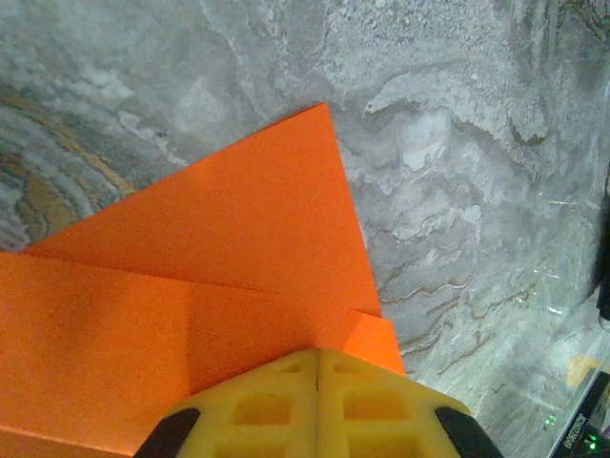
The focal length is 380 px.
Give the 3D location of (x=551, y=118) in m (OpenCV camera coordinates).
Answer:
(0.109, -0.050, 0.166)

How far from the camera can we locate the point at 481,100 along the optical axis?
124 millimetres

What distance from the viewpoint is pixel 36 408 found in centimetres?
5.3

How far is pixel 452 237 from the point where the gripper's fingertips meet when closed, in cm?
6.8

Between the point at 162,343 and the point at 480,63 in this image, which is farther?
the point at 480,63

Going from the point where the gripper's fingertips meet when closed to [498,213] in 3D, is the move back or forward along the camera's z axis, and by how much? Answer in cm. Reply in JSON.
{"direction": "forward", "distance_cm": 5.7}

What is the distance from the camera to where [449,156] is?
117 mm

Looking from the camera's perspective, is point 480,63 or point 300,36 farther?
point 480,63

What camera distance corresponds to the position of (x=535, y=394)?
241 mm

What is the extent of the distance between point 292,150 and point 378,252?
43mm

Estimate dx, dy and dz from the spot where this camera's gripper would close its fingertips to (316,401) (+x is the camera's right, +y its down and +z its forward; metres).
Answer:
(0.000, -0.005, -0.028)

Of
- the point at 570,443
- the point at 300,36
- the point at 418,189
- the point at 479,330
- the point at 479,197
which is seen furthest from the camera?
the point at 570,443

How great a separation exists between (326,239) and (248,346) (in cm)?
2.8

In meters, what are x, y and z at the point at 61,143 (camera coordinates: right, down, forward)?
(-0.035, -0.012, 0.052)

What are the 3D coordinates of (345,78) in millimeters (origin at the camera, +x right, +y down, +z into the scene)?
(8, -34, 83)

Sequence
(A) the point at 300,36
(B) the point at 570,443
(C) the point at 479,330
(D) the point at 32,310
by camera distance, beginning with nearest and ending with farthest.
(D) the point at 32,310 < (A) the point at 300,36 < (C) the point at 479,330 < (B) the point at 570,443

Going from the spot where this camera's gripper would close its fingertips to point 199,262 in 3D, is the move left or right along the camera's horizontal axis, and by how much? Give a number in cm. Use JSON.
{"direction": "left", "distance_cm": 2.1}

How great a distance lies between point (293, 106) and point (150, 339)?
0.05 metres

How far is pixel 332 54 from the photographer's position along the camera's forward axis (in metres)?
0.08

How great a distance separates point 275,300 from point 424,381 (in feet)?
0.28

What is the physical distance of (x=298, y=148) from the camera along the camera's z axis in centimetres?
7.5

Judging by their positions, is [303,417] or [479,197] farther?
[479,197]

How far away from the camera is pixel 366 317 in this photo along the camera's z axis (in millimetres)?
101

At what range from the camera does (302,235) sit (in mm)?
80

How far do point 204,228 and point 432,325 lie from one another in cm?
9.7

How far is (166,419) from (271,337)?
26 millimetres

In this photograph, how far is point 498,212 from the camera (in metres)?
0.15
